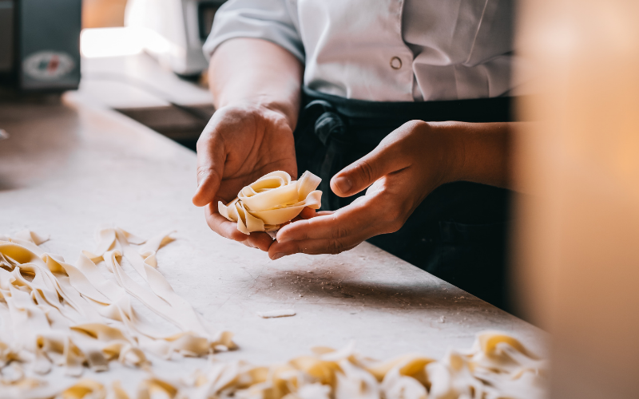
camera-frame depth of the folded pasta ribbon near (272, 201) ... 56 centimeters
